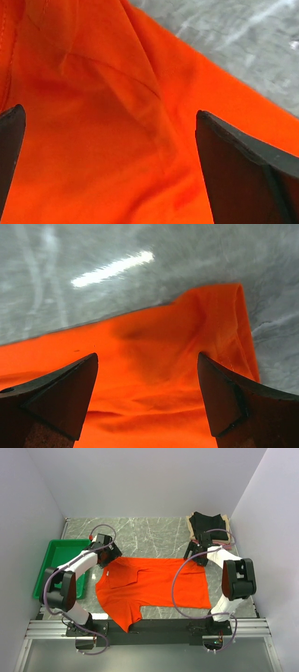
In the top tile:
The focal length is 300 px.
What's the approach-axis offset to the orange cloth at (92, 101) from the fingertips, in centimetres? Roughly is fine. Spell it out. Three centimetres
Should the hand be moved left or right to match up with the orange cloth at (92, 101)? Left
